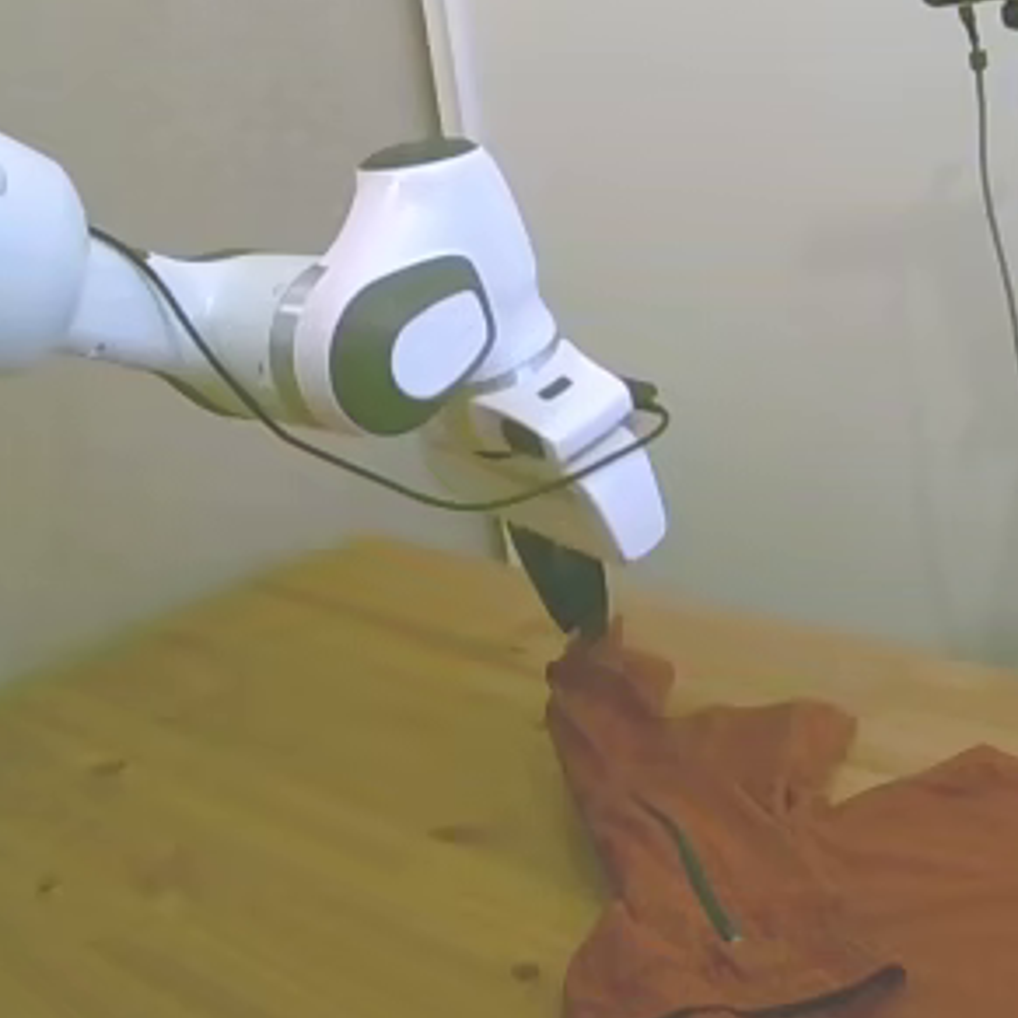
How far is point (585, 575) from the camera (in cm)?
89.0
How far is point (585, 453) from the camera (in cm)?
79.0
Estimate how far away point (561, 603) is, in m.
0.924
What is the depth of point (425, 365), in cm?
72.2
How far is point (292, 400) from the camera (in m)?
0.736
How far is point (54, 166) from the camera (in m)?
0.570
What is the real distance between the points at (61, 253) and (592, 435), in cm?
32.3
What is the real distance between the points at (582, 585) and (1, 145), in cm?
46.9
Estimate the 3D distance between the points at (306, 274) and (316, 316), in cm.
3.5
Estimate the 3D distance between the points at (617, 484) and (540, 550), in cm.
13.1
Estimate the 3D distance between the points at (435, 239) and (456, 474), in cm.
21.9
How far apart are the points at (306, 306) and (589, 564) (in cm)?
27.4
